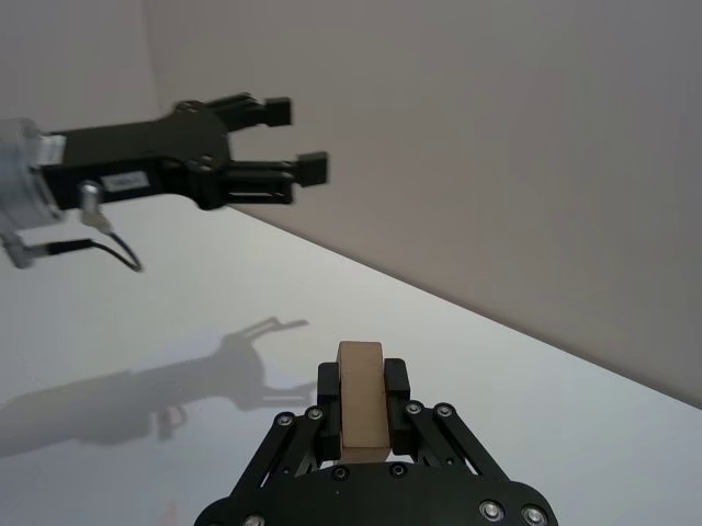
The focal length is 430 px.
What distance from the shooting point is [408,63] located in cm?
41.4

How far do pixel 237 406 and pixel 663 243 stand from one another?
37.0 centimetres

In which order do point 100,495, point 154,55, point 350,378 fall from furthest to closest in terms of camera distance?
point 154,55
point 100,495
point 350,378

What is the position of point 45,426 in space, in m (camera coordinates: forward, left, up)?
(0.336, 0.238, -0.129)

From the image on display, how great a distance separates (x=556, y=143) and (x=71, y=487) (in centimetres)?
45.2

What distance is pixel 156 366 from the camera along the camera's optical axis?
396 millimetres

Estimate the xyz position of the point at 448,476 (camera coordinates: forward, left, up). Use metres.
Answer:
(0.108, -0.025, -0.053)

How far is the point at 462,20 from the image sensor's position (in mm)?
367

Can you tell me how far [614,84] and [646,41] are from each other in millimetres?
32

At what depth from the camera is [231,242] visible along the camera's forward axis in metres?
0.601

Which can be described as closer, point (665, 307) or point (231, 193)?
point (231, 193)

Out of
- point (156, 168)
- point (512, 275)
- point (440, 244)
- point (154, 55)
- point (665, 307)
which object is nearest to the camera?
point (156, 168)

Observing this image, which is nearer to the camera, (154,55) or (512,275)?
(512,275)

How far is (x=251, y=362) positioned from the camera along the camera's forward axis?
406mm

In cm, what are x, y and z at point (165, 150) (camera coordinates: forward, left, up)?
(23.9, 10.2, 6.3)

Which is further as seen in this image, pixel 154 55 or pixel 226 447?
pixel 154 55

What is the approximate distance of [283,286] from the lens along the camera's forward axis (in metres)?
0.512

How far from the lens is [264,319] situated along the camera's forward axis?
46.0cm

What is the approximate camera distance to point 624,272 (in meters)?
0.369

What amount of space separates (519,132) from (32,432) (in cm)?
46.7

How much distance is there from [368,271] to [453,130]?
0.668 ft

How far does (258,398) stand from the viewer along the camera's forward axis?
1.208 feet

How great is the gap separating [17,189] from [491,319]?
1.407 feet
